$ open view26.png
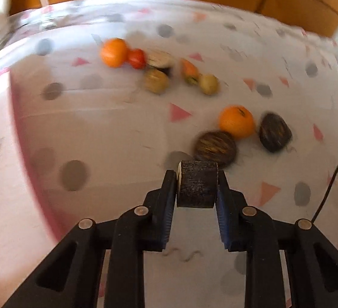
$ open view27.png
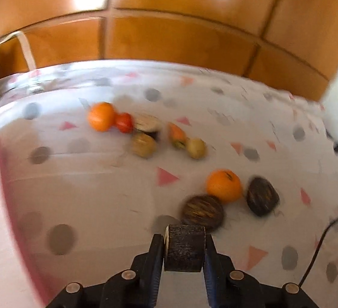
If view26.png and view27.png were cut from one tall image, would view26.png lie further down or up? down
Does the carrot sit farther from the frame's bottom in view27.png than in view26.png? no
